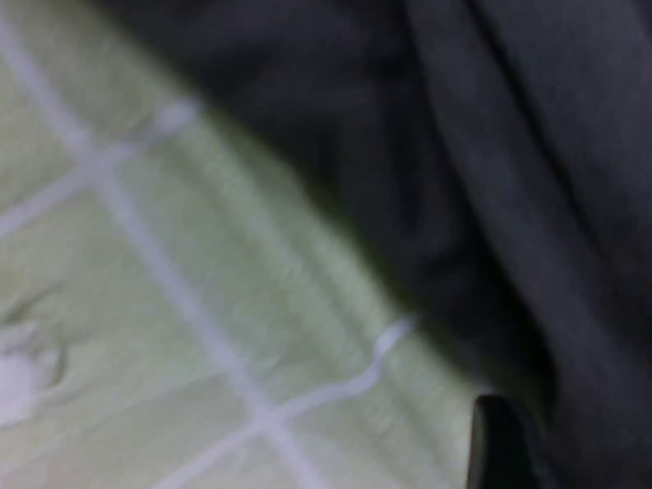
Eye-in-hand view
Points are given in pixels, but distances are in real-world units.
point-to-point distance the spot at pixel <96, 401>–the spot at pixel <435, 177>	6.5 cm
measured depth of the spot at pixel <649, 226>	11.4 cm
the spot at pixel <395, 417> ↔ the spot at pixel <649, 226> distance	5.2 cm
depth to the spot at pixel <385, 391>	12.7 cm
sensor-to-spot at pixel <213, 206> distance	11.8 cm
